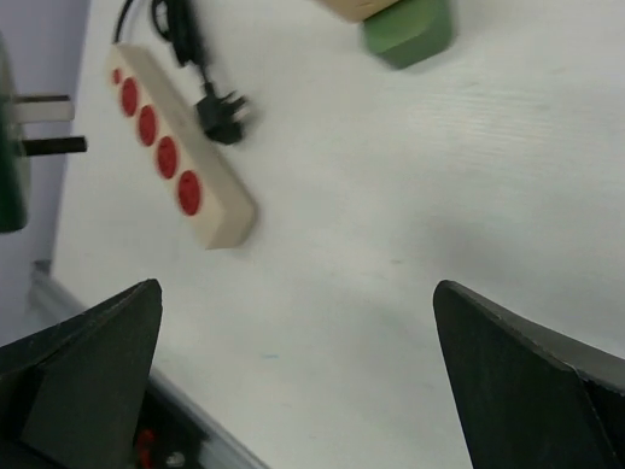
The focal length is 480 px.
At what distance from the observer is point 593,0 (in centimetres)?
23.2

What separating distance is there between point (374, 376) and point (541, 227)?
13.6 centimetres

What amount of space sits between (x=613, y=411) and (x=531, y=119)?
0.705ft

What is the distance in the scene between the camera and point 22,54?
556 millimetres

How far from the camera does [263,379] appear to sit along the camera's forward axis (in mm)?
366

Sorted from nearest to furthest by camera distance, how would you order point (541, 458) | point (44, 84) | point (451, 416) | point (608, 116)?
point (541, 458)
point (608, 116)
point (451, 416)
point (44, 84)

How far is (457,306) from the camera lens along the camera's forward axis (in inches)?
5.11

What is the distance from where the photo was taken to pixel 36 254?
2.088 ft

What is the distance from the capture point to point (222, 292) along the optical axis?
1.305 feet

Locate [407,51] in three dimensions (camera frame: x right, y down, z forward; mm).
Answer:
(54, -104, 270)

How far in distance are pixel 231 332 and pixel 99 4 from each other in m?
0.42

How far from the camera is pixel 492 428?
10.6 cm

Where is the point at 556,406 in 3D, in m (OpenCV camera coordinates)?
(0.041, 0.029, 0.079)

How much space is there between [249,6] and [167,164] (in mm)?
146

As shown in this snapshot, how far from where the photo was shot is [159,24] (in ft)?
1.49

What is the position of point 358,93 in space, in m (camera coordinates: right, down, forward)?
(0.031, -0.094, 0.316)

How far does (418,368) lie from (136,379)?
0.650 ft

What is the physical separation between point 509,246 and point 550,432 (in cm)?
18.7

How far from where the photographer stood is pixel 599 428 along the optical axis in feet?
0.22

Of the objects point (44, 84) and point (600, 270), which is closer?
point (600, 270)

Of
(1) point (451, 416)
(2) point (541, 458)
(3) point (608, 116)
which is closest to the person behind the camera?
(2) point (541, 458)

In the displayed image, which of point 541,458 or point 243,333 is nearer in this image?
point 541,458

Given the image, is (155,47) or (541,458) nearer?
(541,458)
